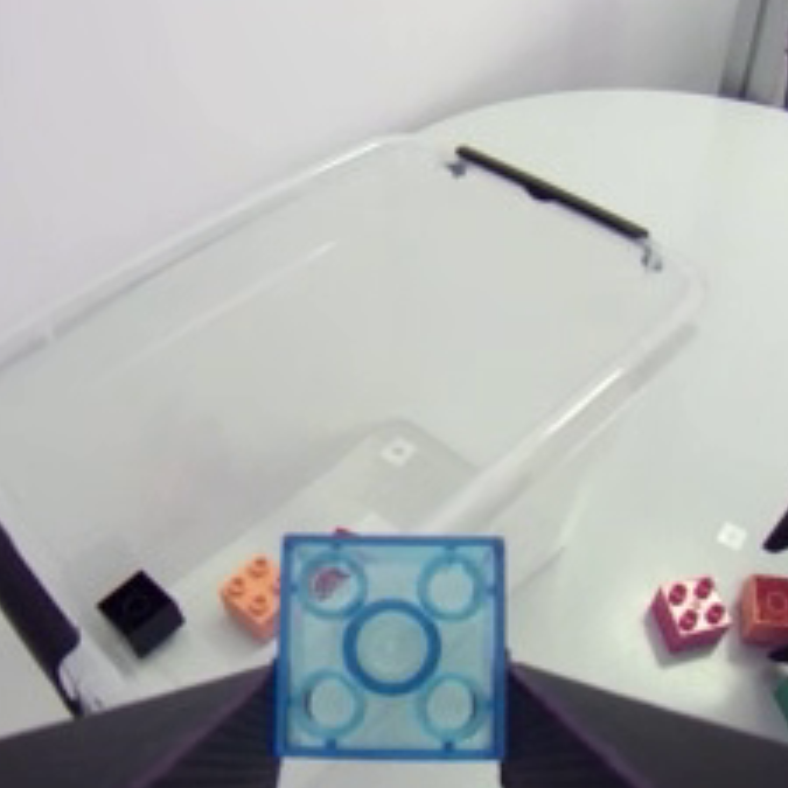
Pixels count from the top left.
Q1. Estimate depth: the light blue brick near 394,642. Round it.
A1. 11 cm.

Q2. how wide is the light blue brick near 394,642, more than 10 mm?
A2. Yes.

